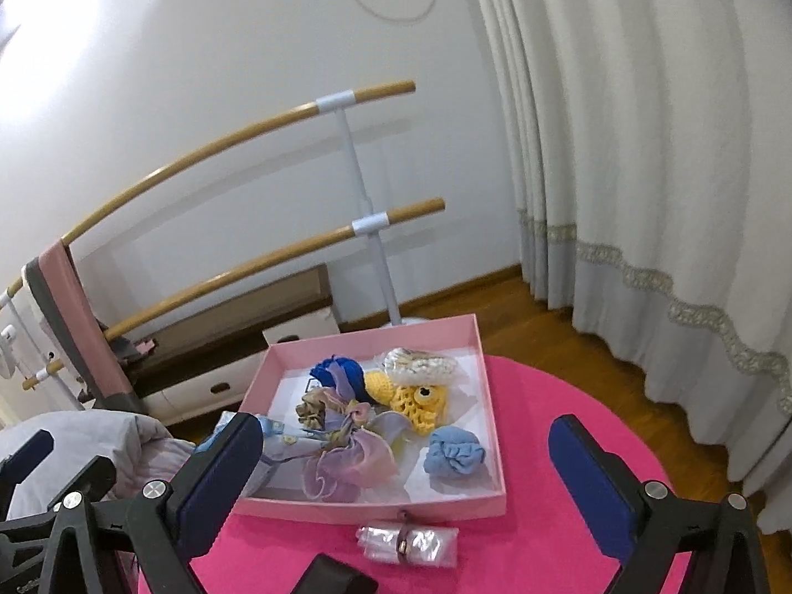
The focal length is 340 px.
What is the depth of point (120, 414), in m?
0.566
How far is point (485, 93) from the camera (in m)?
1.353
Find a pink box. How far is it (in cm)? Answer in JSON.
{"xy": [276, 388], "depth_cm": 45.8}
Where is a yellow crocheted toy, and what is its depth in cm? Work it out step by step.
Location: (421, 403)
Opposite edges: (370, 395), (443, 413)
Apparent size = sqrt((443 - 370)^2 + (413 - 395)^2) = 75 px
Physical size ≈ 8.2 cm
Distance = focal length * physical size / apparent size = 340 * 8.2 / 75 = 37.2 cm
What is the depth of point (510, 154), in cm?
142.3
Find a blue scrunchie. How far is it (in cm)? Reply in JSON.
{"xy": [455, 453], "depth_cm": 28.1}
